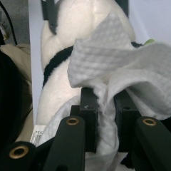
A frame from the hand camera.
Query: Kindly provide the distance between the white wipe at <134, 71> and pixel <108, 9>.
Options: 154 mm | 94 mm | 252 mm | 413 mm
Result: 94 mm
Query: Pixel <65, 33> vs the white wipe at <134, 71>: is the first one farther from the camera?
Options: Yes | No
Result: Yes
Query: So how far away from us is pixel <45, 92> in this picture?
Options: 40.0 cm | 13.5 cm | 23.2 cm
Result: 13.5 cm
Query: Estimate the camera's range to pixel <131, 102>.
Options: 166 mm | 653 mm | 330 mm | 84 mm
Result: 84 mm
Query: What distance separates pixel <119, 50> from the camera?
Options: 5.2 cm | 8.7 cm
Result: 8.7 cm
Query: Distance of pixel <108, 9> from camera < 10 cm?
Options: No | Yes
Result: No
